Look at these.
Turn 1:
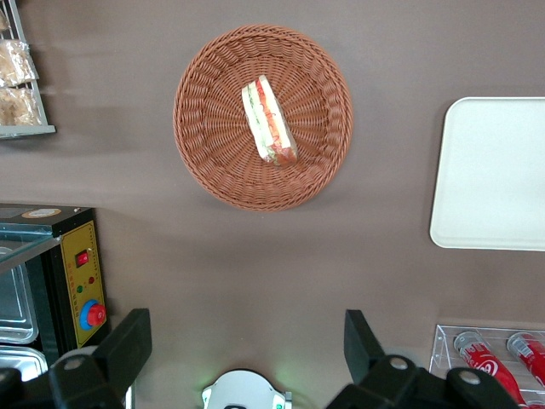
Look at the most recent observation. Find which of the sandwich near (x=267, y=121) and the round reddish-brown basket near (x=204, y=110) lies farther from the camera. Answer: the round reddish-brown basket
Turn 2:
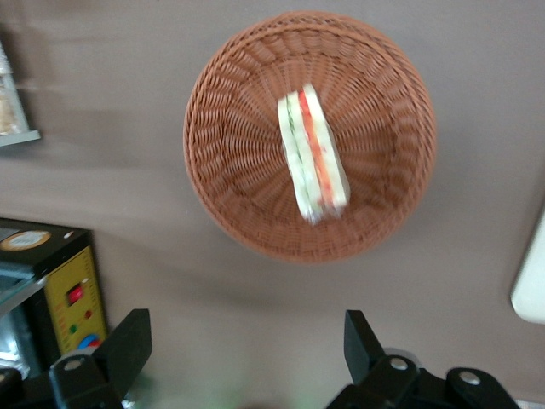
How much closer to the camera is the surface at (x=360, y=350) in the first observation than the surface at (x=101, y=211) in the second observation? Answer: 40.9 cm
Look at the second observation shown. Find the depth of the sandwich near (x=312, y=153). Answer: 34.9 cm
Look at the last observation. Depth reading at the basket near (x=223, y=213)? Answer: 44.2 cm
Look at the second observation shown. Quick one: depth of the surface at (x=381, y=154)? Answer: 41.5 cm
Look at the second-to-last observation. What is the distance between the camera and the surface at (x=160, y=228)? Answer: 65.6 cm
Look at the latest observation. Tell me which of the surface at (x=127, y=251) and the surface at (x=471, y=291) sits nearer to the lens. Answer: the surface at (x=471, y=291)
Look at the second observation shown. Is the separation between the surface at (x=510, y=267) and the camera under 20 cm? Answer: no
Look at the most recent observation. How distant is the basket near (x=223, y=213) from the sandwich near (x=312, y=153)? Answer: 15.7 cm
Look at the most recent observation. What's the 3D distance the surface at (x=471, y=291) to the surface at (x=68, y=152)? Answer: 63.1 cm
